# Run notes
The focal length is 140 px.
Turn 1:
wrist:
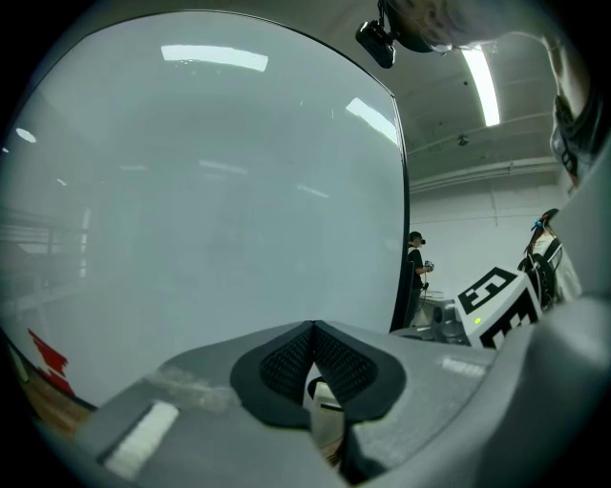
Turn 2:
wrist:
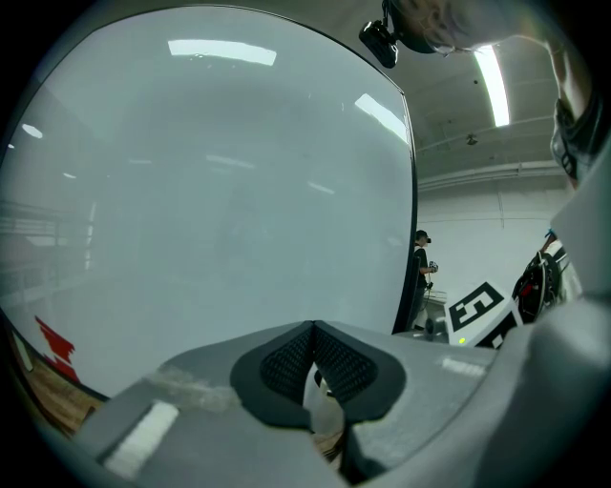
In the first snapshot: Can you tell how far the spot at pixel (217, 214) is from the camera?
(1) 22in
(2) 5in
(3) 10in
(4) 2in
2
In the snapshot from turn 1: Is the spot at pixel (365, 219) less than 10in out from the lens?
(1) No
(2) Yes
2
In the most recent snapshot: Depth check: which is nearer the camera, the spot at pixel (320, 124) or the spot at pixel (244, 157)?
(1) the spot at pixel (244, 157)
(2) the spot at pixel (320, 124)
1
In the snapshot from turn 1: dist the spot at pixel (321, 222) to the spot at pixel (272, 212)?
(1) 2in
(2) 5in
1
